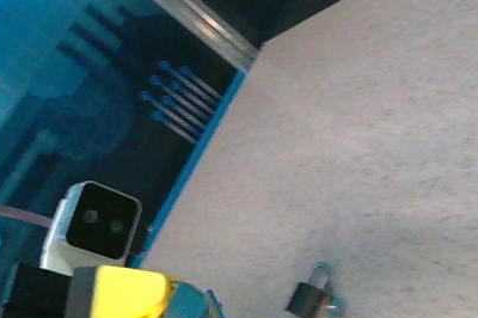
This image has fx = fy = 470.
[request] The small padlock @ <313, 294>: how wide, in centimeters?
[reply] 2.8 cm
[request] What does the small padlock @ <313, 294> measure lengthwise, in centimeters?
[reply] 4.5 cm
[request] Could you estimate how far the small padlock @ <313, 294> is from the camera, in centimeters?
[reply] 38.5 cm
